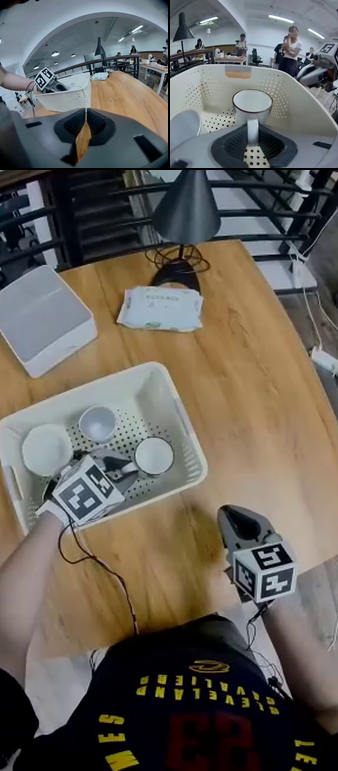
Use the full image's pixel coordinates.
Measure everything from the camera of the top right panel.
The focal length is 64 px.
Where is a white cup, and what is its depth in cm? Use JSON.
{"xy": [252, 103], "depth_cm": 11.0}
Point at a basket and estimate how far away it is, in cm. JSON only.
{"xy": [310, 108], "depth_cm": 6.9}
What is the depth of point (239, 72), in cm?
16.0
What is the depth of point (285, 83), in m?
0.14
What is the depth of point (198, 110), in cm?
16.2
